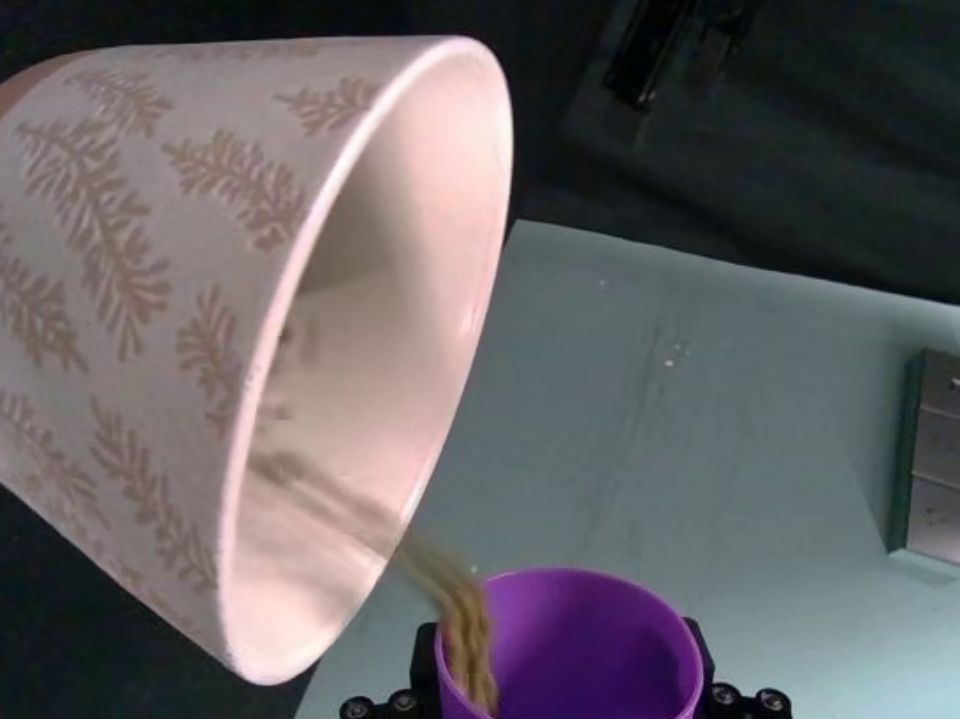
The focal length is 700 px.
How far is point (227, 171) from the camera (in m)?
0.096
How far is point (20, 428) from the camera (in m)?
0.109
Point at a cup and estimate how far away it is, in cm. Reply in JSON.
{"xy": [572, 682], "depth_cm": 16.0}
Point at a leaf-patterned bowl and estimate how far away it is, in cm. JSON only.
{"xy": [125, 287], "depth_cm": 9.6}
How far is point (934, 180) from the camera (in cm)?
80.2
